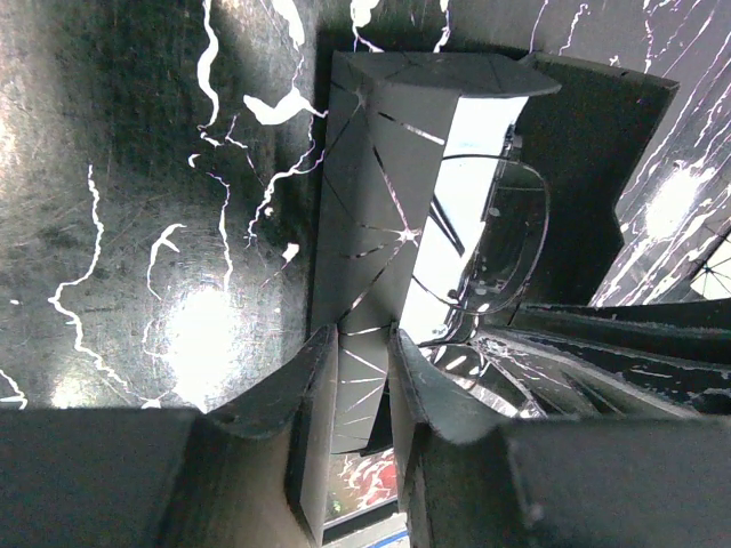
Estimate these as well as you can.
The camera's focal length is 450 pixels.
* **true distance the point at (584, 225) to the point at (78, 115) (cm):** 16.1
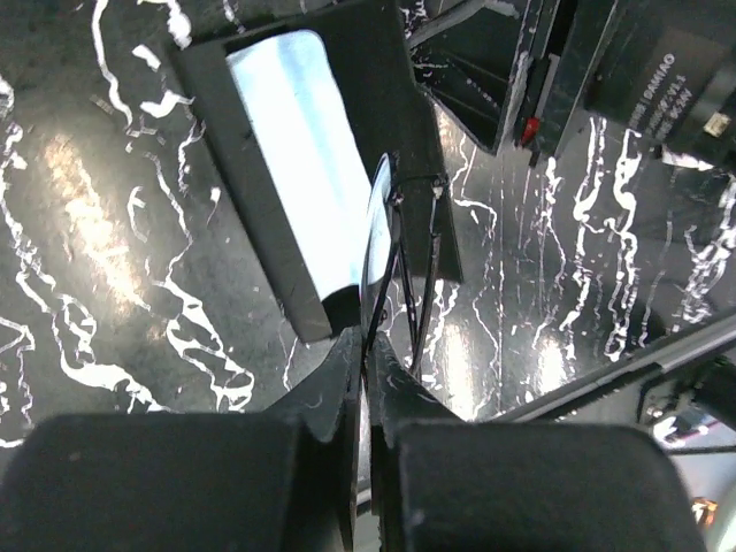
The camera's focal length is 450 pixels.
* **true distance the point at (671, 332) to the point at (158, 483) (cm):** 54.9
